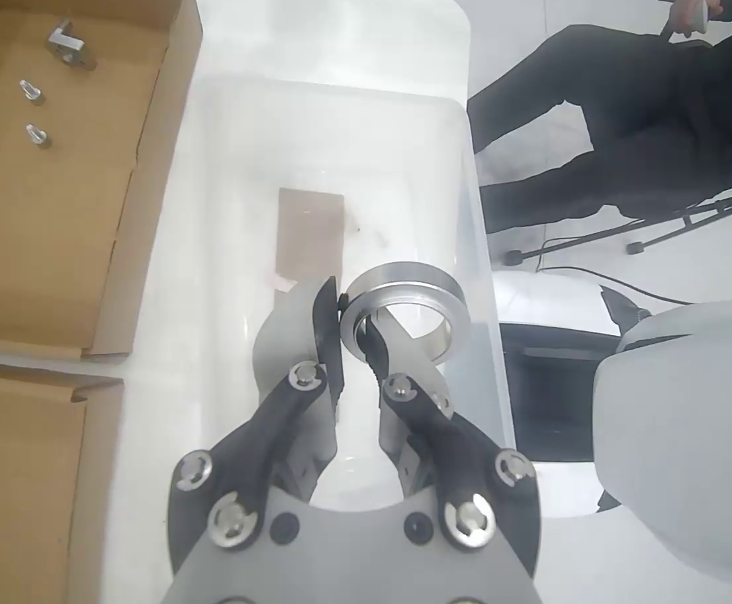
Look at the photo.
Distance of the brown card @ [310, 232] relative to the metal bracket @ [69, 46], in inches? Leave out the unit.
10.2
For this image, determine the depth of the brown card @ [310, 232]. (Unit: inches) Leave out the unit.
11.7
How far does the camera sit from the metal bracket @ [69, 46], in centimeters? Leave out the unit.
24.0
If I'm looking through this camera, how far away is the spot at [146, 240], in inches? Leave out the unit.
9.8
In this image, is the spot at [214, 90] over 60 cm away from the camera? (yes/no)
no
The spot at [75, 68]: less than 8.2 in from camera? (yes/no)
no
